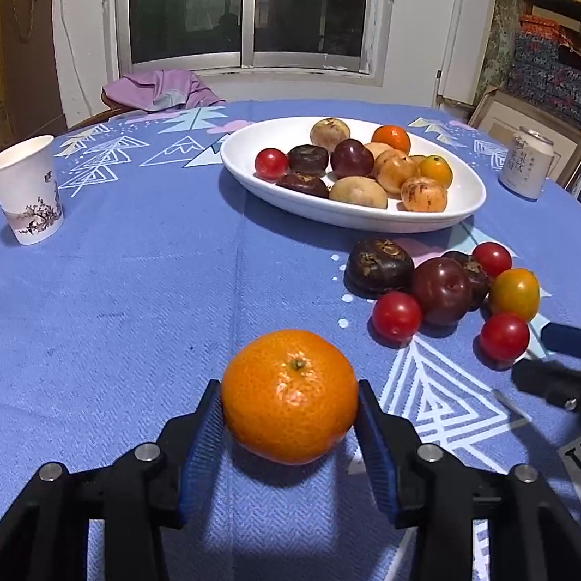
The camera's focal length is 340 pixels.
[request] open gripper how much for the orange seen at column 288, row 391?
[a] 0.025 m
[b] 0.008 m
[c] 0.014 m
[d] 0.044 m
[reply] [d]
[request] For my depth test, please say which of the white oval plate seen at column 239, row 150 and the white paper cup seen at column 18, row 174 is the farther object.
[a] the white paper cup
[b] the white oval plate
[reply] [b]
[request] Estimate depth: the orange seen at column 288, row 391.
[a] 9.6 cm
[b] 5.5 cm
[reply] [a]
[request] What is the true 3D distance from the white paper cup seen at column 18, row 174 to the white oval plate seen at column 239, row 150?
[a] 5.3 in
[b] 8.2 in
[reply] [b]
